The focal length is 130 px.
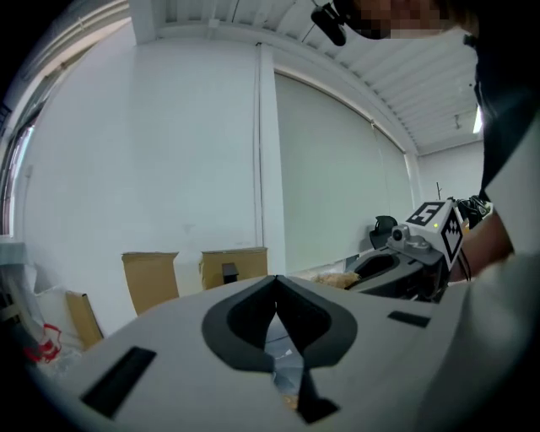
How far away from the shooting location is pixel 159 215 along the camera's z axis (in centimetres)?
40.3

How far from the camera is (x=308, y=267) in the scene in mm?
846

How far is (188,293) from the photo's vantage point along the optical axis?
0.917 ft

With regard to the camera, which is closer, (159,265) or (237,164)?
(159,265)

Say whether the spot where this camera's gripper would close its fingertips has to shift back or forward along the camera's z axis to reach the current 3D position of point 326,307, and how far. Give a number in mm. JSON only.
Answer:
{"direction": "back", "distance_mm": 58}

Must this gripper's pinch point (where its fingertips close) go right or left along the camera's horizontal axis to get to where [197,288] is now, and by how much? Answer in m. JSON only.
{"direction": "left", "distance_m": 0.212}

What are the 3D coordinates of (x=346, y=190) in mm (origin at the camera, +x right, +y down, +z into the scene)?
(664, -217, 1042)

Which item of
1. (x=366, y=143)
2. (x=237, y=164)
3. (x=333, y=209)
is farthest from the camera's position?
(x=366, y=143)

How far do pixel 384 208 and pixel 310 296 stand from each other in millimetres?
1908

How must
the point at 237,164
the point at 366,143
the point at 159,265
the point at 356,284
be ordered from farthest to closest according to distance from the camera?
the point at 366,143
the point at 237,164
the point at 159,265
the point at 356,284

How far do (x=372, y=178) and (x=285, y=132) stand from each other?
46.61 inches

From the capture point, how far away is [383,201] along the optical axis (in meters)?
1.339

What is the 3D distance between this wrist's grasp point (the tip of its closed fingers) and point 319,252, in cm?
87.2

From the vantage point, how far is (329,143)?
1016 millimetres

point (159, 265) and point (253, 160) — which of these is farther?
point (253, 160)

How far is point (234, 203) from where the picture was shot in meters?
0.520

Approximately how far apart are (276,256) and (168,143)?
700 mm

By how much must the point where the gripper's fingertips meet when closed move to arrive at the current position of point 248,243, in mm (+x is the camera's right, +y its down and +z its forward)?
(-109, 70, 416)

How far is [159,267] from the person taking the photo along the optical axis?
0.369m

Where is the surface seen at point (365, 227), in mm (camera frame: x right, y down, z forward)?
(954, 133, 1132)

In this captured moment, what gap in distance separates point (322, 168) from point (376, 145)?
1.412 m

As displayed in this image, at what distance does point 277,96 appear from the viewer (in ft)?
2.794

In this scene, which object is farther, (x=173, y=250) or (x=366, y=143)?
(x=366, y=143)

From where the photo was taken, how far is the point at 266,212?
1.787 feet

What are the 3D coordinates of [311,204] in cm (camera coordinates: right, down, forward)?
(27.9, -7.0, 88.0)

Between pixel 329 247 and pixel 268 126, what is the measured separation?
3.005ft

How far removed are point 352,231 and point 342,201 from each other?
29.5 cm
